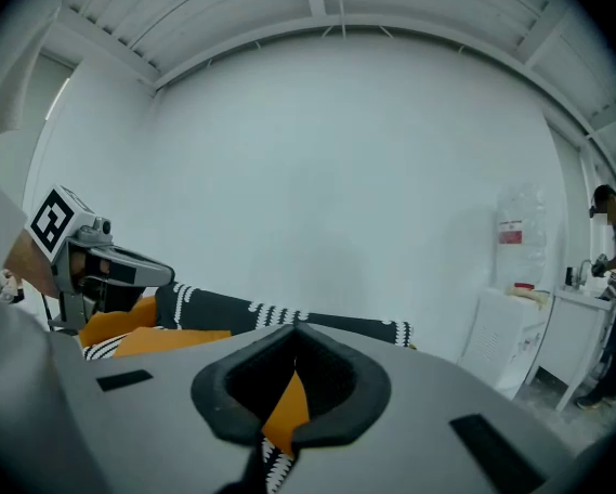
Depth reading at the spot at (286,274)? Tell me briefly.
Around 808 mm.
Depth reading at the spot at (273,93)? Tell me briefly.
Around 820 mm.
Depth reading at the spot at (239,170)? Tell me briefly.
Around 854 mm.
